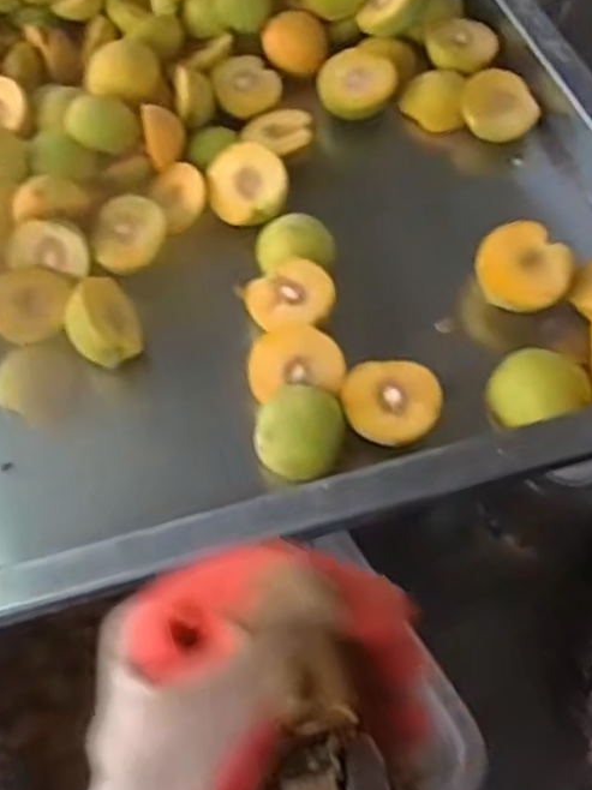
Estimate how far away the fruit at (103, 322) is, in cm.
54.4
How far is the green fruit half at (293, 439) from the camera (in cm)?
49.5
